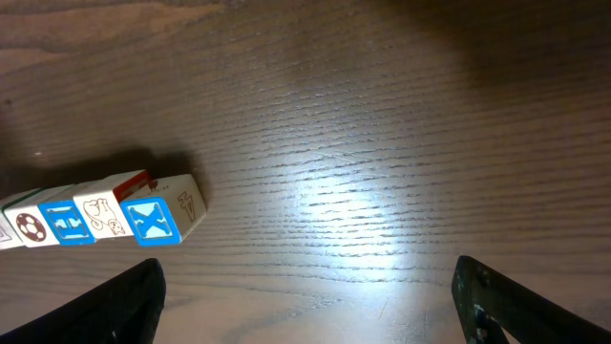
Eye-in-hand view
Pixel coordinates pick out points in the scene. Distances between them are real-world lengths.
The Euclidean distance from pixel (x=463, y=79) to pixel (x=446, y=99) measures 1.1cm.
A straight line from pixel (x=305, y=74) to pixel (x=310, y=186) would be 6.0cm long.
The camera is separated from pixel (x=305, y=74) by 14.9cm.
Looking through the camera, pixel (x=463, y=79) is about 13.6cm away.
